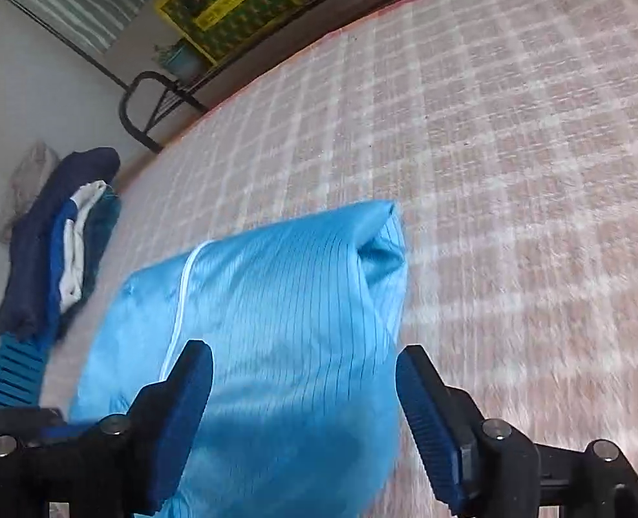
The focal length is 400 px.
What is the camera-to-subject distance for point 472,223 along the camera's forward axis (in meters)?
0.226

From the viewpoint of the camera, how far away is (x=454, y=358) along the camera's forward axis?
0.195 metres

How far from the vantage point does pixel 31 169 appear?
1.860m

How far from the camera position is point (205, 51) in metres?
0.993

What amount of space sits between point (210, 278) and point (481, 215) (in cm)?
20.0

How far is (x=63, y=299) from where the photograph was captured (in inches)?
22.69

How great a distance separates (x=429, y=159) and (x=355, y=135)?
89 mm

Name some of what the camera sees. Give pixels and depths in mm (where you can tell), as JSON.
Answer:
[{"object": "blue striped garment", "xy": [287, 377]}, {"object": "checked bed", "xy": [585, 197], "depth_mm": 186}]

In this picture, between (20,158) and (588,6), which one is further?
(20,158)

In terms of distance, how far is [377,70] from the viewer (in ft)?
1.193

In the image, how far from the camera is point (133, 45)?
3.559 ft

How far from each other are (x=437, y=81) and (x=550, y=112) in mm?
111

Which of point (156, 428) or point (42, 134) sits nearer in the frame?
point (156, 428)

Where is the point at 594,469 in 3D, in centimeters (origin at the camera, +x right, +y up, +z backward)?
(5.7, -4.3, -5.8)

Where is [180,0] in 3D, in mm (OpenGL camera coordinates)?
(-361, 683, -840)

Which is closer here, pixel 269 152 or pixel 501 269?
pixel 501 269

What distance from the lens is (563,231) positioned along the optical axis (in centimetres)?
18.7

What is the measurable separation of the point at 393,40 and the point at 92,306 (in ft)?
1.997
